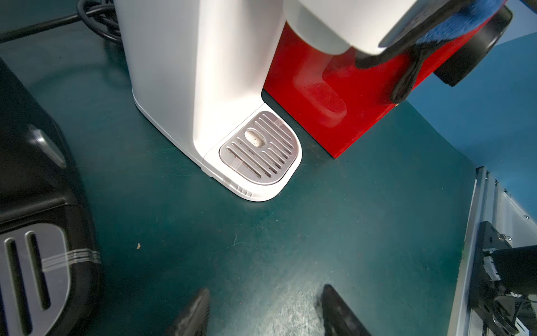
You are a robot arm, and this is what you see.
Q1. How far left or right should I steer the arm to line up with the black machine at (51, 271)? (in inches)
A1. Best guess: 5.2 in left.

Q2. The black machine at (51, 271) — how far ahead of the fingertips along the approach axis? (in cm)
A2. Close to 1.5 cm.

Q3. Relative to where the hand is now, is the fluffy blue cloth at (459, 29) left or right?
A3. Going by the photo, right.

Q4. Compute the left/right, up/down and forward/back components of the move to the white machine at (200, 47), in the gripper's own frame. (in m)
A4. It's 0.040 m left, 0.100 m up and 0.072 m forward.

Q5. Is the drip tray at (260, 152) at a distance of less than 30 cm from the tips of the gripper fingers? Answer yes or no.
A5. yes

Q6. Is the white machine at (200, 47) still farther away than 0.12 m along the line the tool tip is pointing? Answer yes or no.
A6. no

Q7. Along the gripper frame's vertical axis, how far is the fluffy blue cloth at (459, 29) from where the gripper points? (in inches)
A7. Move the gripper 4.4 in up.

